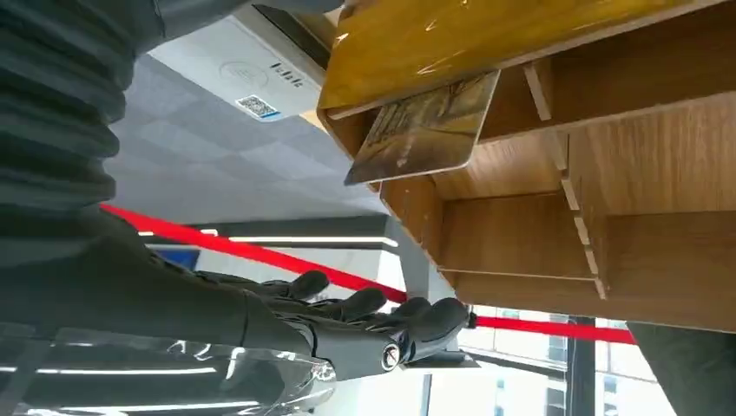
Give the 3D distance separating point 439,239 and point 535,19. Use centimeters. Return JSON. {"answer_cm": 16.3}
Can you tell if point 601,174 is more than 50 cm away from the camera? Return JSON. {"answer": false}
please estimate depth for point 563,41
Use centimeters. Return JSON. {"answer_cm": 11.6}
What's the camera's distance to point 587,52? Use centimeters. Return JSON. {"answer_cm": 14.3}
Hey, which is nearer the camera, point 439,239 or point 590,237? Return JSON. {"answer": "point 590,237"}
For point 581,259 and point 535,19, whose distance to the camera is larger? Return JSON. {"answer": "point 581,259"}
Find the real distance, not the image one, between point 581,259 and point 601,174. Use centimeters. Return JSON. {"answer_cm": 4.7}
